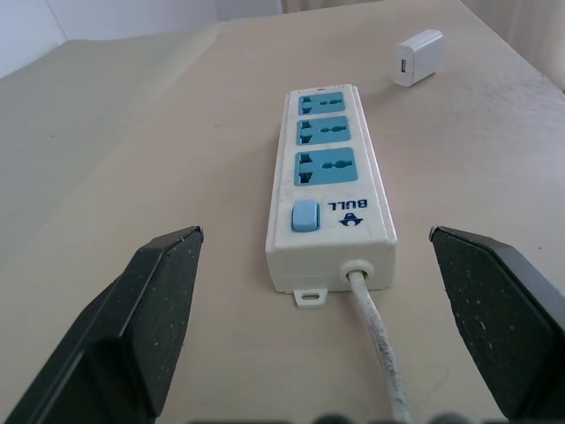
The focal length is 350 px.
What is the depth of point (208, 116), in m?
0.328
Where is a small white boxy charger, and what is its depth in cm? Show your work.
Location: (418, 53)
Opposite edges: (393, 70), (443, 45)
Apparent size = sqrt((443 - 393)^2 + (70 - 45)^2) = 56 px
Real size ≈ 5.0 cm
Distance = focal length * real size / apparent size = 350 * 5.0 / 56 = 31.2 cm
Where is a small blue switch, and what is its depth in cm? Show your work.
Location: (306, 209)
Opposite edges: (292, 215), (319, 215)
Apparent size = 319 - 292 = 27 px
Real size ≈ 1.1 cm
Distance = focal length * real size / apparent size = 350 * 1.1 / 27 = 14.3 cm
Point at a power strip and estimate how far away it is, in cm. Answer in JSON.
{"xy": [330, 230], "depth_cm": 14.0}
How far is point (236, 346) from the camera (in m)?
0.145
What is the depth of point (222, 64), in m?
0.436
